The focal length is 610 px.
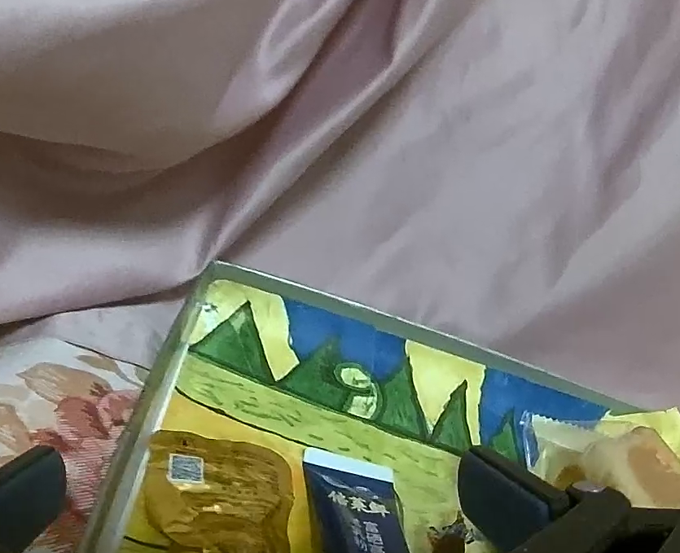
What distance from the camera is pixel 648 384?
520mm

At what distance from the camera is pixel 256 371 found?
31.3cm

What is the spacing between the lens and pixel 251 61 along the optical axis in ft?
0.933

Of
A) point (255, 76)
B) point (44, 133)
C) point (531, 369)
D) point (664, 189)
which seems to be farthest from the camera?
point (664, 189)

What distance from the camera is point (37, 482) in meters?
0.113

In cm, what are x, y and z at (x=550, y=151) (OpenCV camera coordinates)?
(16.0, -9.4, 43.2)

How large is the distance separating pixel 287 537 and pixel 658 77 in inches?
15.93

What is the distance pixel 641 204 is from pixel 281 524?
13.96 inches

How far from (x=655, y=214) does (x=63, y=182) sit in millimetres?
406

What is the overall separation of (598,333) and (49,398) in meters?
0.418

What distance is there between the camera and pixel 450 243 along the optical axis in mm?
453

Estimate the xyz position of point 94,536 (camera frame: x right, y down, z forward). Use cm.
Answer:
(-7.4, 8.0, 16.4)

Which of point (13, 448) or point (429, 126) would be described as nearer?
point (13, 448)

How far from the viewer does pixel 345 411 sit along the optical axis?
31.2 cm

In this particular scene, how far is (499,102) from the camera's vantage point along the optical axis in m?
0.432

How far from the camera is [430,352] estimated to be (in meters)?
0.356

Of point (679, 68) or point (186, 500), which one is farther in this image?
point (679, 68)
